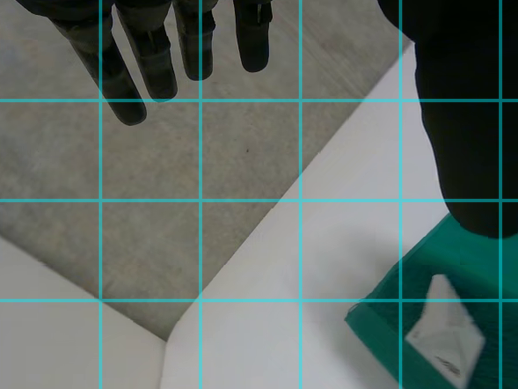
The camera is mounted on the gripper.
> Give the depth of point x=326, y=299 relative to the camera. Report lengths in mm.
~319 mm
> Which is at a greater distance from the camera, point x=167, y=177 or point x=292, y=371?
point x=167, y=177
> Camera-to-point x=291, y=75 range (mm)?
~591 mm
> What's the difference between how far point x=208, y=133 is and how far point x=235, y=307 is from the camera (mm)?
~112 mm
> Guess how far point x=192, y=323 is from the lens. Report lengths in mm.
~562 mm
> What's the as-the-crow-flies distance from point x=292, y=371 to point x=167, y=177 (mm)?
~390 mm
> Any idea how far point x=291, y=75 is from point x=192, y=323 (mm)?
~447 mm
